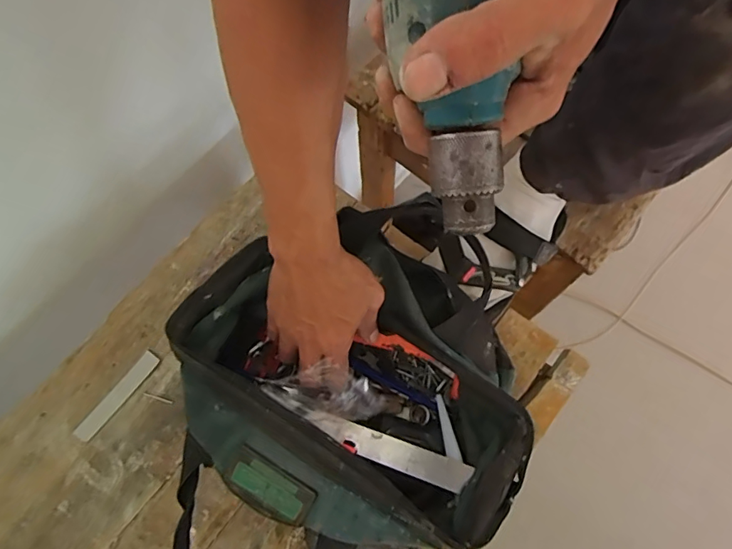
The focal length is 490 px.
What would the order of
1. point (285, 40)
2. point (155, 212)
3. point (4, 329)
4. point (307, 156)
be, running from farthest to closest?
point (155, 212)
point (4, 329)
point (307, 156)
point (285, 40)

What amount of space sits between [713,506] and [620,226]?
1.022 metres

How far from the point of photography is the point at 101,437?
0.517 meters

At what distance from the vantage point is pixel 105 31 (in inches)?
17.45

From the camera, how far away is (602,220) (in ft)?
2.063

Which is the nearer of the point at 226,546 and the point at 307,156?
the point at 307,156

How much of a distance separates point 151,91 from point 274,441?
15.58 inches

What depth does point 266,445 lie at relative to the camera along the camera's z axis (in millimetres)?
417

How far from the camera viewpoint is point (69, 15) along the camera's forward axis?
0.401 meters

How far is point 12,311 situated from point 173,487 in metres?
0.280

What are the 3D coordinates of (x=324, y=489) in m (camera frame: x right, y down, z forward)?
(-0.035, 0.181, 0.407)

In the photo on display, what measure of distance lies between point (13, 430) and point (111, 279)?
0.220m

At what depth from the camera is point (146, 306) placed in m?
0.566

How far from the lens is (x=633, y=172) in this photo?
17.69 inches

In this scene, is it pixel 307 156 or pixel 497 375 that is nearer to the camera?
pixel 307 156

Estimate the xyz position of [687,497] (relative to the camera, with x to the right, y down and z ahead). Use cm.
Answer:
(81.3, 56.3, 122.6)

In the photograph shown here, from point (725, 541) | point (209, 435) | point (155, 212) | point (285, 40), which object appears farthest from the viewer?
point (725, 541)

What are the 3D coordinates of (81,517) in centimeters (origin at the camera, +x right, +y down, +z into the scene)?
(-28.8, 24.6, 49.1)

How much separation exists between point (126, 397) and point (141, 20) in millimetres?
389

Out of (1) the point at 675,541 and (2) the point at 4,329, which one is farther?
(1) the point at 675,541

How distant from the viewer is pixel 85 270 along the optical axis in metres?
0.619

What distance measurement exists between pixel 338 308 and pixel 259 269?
134 mm

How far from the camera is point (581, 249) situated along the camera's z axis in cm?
61.6
